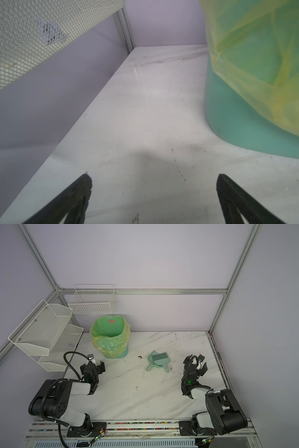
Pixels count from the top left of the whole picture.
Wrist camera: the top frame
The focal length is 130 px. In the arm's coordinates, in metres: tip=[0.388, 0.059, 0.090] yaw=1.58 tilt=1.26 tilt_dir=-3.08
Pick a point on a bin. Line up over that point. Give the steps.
Bin: at (251, 126)
Where the gripper would land: (165, 205)
Gap right in the image ≈ 0.096 m
Gap up in the image ≈ 0.047 m
Image right, in the arm's axes = (cos(yaw), sin(yaw)) = (cos(1.58), sin(1.58)) = (-0.009, 1.000)
Image up, in the arm's axes = (-sin(yaw), cos(yaw)) = (-1.000, -0.009)
Move = gap right · image right + gap up · image up = 0.096 · (-0.009, 1.000) + 0.047 · (-1.000, -0.009) = (-0.048, 0.096) m
Target = tip + move = (0.388, 0.059) + (-0.048, 0.096) = (0.340, 0.155) m
Distance to move = √((-0.048)² + 0.096²) = 0.107 m
Already lined up (within 0.02 m)? 0.107 ≥ 0.02, so no
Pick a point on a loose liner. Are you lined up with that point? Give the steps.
Loose liner: at (280, 48)
Where the gripper would land: (165, 205)
Gap right in the image ≈ 0.080 m
Gap up in the image ≈ 0.038 m
Image right, in the arm's axes = (cos(yaw), sin(yaw)) = (cos(1.58), sin(1.58)) = (-0.009, 1.000)
Image up, in the arm's axes = (-sin(yaw), cos(yaw)) = (-1.000, -0.009)
Move = gap right · image right + gap up · image up = 0.080 · (-0.009, 1.000) + 0.038 · (-1.000, -0.009) = (-0.039, 0.080) m
Target = tip + move = (0.388, 0.059) + (-0.039, 0.080) = (0.349, 0.139) m
Distance to move = √((-0.039)² + 0.080²) = 0.089 m
Lined up (within 0.02 m)? 0.089 ≥ 0.02, so no
